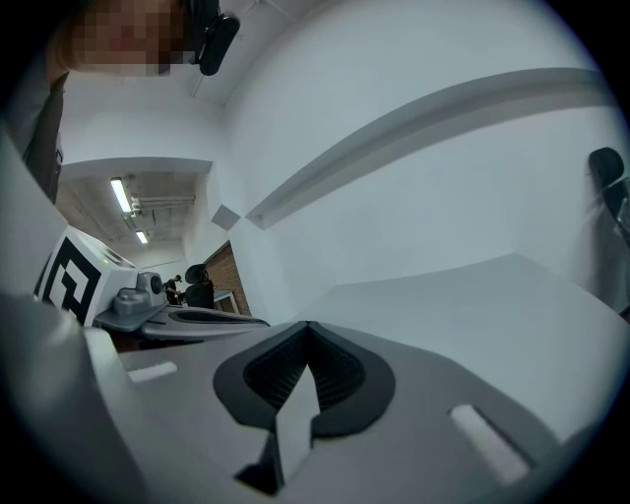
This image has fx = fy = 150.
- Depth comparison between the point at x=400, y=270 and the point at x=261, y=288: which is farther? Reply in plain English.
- The point at x=261, y=288, by depth.
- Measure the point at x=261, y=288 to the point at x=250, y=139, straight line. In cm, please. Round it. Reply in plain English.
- About 128 cm, straight-line.
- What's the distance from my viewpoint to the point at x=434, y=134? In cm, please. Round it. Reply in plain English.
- 47 cm or so.
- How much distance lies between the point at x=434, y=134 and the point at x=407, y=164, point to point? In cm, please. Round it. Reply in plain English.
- My estimate is 20 cm.
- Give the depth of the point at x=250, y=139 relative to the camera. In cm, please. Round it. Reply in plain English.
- The point at x=250, y=139 sits about 102 cm away.
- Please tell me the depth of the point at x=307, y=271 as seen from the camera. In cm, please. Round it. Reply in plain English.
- Its depth is about 109 cm.
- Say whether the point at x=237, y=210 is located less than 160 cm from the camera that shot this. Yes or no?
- Yes
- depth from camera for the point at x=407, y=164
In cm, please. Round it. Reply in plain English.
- Roughly 58 cm.
